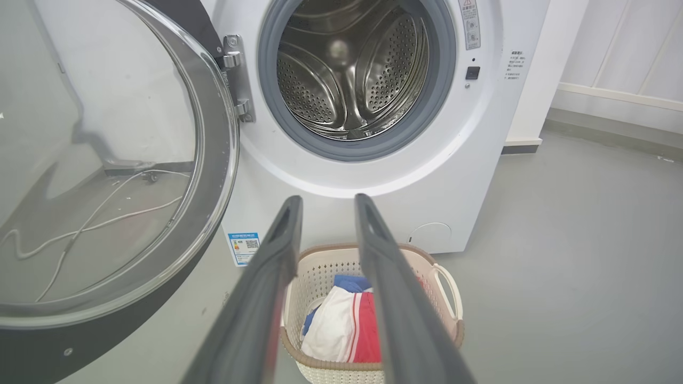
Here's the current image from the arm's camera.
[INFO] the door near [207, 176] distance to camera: 0.353m
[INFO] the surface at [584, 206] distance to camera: 0.890m
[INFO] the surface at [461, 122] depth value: 0.510m
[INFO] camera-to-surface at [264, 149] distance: 0.514m
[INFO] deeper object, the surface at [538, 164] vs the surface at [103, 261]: the surface at [538, 164]
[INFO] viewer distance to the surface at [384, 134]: 0.538m
